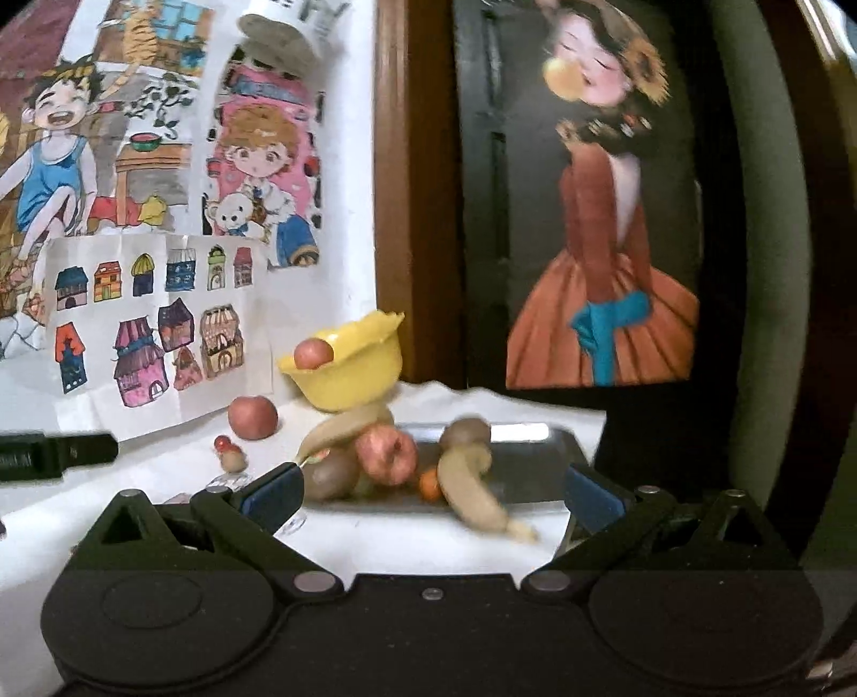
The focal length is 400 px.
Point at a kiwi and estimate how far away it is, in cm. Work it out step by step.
Pixel: (465, 431)
Opposite edges: (440, 436), (490, 429)
Size in the image = √((490 - 440)² + (436 - 429)²) = 50 px
True size ≈ 5.8 cm
Distance from the camera = focal length · true size / size in the image = 400 · 5.8 / 50 = 46.4 cm
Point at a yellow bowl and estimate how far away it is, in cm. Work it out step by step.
Pixel: (364, 369)
Opposite edges: (297, 385), (399, 346)
Size in the image = √((399 - 297)² + (385 - 346)²) = 109 px
True size ≈ 16.9 cm
Distance from the camera = focal length · true size / size in the image = 400 · 16.9 / 109 = 62.0 cm
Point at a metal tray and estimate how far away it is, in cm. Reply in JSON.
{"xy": [534, 455], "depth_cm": 45.3}
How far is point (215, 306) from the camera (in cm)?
52.8
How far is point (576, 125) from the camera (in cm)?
84.7
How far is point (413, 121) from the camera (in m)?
0.69
